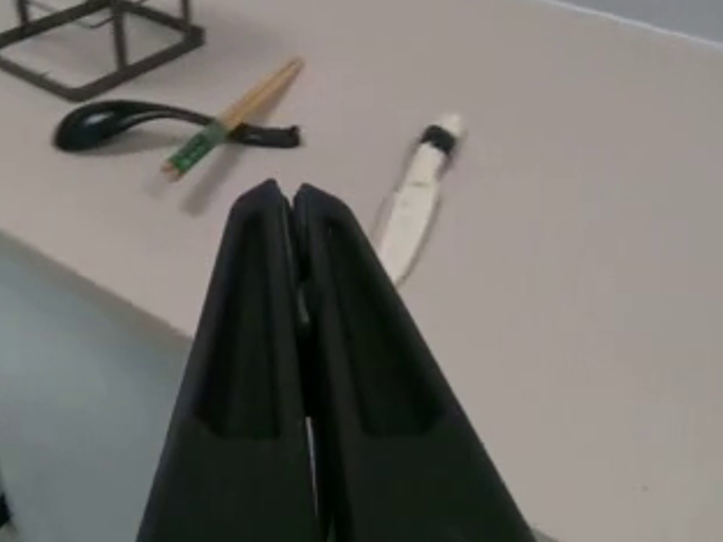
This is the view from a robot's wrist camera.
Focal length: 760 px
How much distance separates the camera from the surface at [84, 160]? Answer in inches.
Estimated at 18.5 inches.
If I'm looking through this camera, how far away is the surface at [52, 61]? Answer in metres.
Maybe 0.560 metres.
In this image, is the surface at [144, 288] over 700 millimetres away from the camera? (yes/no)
No
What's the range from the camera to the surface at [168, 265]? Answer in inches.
Somewhere near 16.1 inches.
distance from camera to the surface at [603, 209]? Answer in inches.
20.7 inches, roughly.
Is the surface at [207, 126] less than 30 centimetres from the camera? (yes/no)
No
